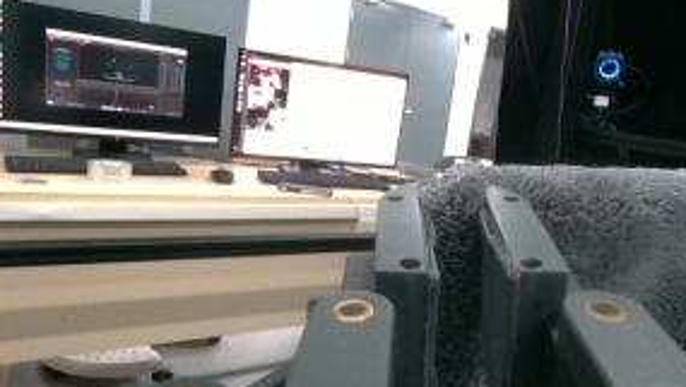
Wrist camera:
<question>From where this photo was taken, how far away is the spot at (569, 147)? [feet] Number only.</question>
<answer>5</answer>
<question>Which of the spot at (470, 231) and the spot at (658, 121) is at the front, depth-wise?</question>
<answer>spot at (470, 231)</answer>
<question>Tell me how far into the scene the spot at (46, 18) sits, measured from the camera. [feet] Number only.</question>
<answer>5</answer>
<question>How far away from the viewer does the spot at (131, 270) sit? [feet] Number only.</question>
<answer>5</answer>
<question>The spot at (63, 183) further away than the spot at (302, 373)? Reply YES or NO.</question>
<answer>YES</answer>
